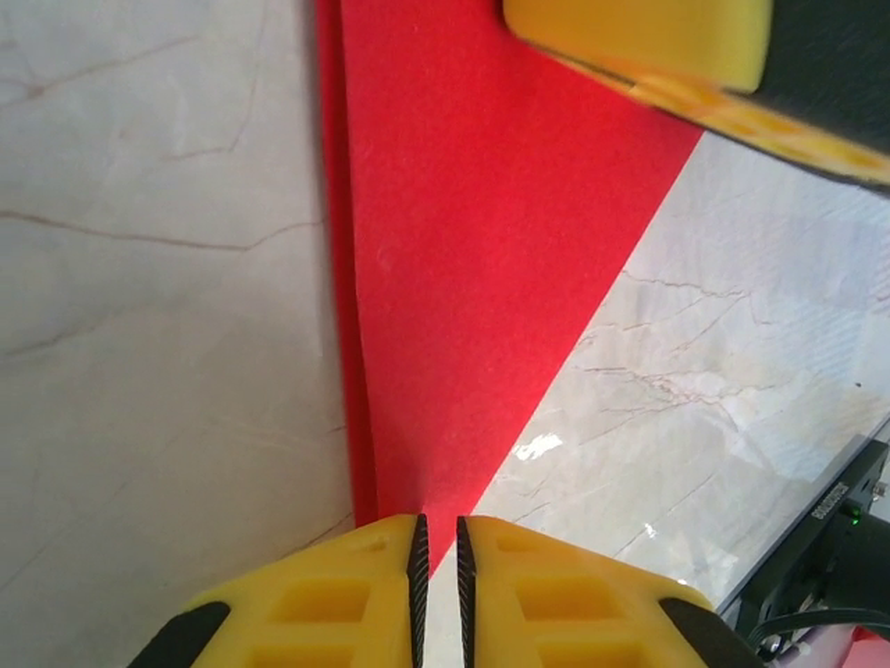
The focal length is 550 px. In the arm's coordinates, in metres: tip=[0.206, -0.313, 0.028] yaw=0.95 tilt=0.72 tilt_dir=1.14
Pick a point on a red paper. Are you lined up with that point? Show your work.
Red paper: at (498, 194)
Going straight down, the gripper lands at: (410, 517)
Error right in the picture ~ 0.016 m
Error up in the picture ~ 0.056 m
Picture right, in the arm's axes = (cos(yaw), sin(yaw)) = (cos(0.95), sin(0.95)) = (0.582, 0.813)
Picture up, in the arm's axes = (-sin(yaw), cos(yaw)) = (-0.813, 0.582)
Move = error right * picture right + error up * picture up = 0.016 * (0.582, 0.813) + 0.056 * (-0.813, 0.582) = (-0.036, 0.046) m
Goal = tip + move = (0.206, -0.313) + (-0.036, 0.046) = (0.170, -0.267) m
Distance to move = sqrt((-0.036)**2 + 0.046**2) = 0.058 m
Lined up (within 0.02 m)? 0.058 >= 0.02, so no
